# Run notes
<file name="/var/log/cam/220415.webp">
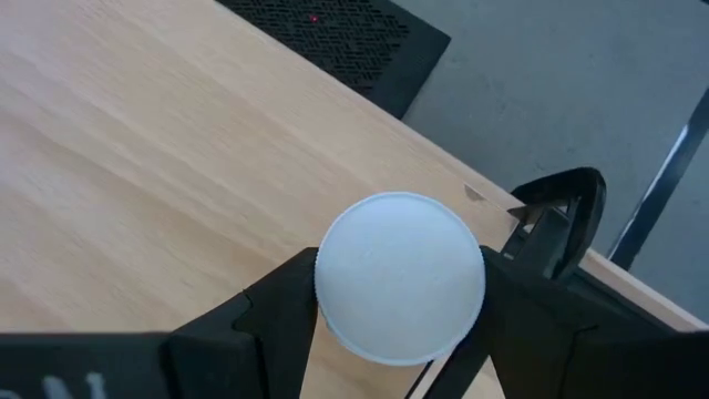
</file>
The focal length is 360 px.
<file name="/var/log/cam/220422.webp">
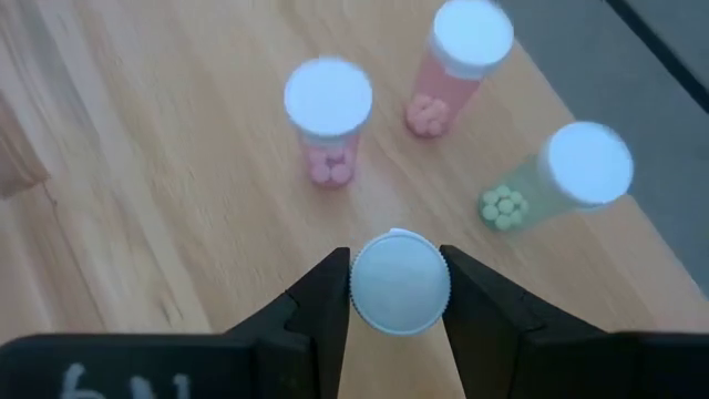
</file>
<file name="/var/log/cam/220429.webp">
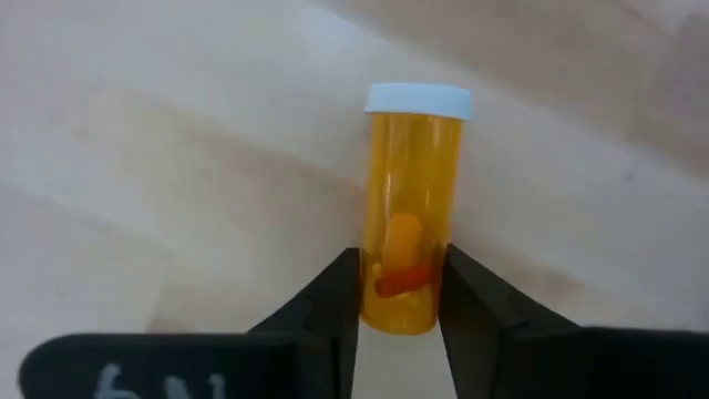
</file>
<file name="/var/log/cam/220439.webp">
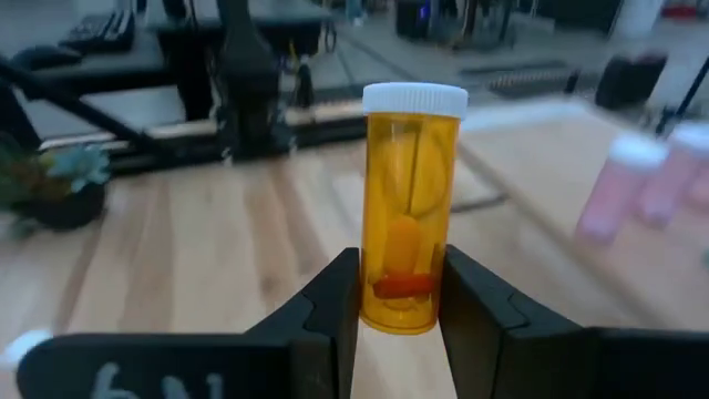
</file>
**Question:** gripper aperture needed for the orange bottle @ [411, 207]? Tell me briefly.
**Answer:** Best guess: 2.3 centimeters.

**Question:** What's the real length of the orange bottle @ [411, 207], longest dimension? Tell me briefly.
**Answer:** Estimated 6.4 centimeters.

